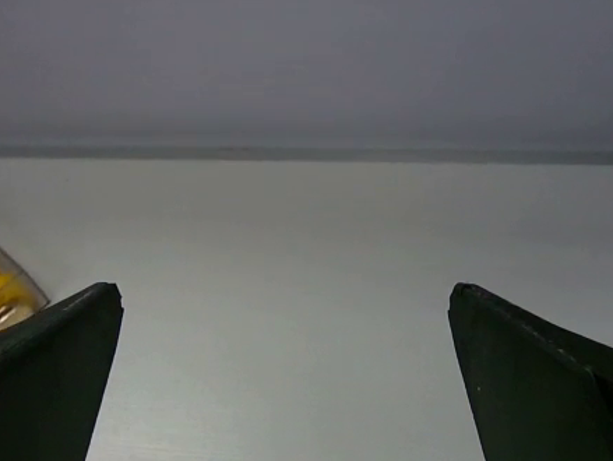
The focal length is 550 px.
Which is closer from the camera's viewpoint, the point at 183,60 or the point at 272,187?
the point at 183,60

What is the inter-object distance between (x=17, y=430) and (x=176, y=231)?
1.708 feet

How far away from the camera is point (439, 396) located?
50.4cm

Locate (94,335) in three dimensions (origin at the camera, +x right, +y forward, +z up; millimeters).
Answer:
(-51, 131, -25)

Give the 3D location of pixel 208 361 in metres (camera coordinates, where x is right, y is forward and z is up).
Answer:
(-0.093, 0.523, -0.124)

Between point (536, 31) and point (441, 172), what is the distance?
181 mm

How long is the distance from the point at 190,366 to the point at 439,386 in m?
0.231

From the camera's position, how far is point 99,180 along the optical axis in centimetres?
64.5

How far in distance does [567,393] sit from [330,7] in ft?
1.619

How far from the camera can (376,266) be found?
57.9cm

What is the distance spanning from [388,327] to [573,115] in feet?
1.068

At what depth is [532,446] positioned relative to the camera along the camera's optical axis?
0.101m

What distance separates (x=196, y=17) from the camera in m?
0.532

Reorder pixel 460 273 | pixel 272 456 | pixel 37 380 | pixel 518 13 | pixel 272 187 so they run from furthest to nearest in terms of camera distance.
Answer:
1. pixel 272 187
2. pixel 460 273
3. pixel 518 13
4. pixel 272 456
5. pixel 37 380

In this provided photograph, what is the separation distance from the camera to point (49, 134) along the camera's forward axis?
26.58 inches

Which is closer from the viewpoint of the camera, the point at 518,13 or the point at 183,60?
the point at 518,13

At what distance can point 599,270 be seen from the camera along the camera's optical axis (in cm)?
57.5

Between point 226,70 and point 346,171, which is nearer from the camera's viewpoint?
point 226,70

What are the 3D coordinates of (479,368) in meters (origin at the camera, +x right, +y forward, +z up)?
(0.040, 0.128, -0.032)

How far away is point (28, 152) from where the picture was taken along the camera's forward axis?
0.673 meters

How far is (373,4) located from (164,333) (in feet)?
1.229

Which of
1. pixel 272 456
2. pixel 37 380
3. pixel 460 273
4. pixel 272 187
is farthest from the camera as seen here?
pixel 272 187

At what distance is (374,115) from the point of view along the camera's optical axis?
634 mm
